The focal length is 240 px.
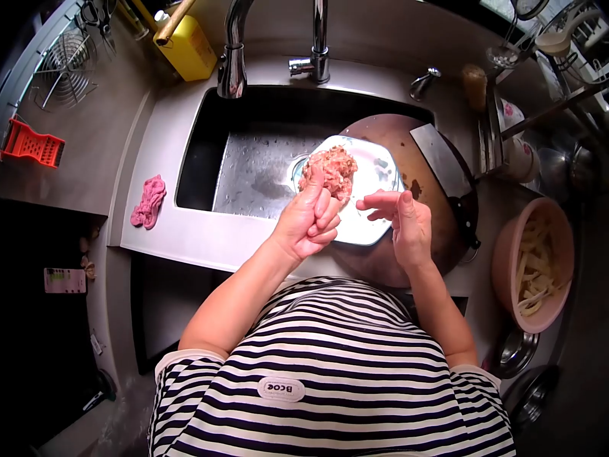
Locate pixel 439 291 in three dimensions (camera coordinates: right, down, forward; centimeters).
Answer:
(18.4, 8.4, 27.3)

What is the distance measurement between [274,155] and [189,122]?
29.6cm

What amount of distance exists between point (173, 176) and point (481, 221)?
778 mm

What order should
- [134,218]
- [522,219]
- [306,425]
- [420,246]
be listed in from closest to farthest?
[306,425]
[420,246]
[522,219]
[134,218]

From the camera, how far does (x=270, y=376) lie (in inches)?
6.97

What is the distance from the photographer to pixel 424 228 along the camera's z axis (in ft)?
0.825

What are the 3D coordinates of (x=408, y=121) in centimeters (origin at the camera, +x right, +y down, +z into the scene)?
(23.0, -24.5, 45.4)

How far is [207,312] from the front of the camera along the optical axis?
29.3cm

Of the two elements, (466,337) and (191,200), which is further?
(191,200)

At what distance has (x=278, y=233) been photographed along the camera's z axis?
302 mm

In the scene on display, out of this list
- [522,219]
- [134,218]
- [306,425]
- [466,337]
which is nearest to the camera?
[306,425]

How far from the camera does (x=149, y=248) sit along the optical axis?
1.674 ft

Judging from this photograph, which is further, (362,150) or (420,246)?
(362,150)

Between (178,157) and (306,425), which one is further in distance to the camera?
(178,157)

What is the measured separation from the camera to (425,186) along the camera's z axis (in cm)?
43.8

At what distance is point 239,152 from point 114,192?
0.418 metres

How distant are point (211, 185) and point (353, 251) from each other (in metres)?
0.518

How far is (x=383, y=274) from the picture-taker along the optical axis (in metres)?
0.428

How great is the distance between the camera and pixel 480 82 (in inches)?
13.24

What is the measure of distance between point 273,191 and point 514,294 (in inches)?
28.04

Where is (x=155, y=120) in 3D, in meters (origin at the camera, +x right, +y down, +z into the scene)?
(-0.435, -0.315, 0.527)

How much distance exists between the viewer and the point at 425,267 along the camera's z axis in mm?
262

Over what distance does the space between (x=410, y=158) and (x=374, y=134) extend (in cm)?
9.0
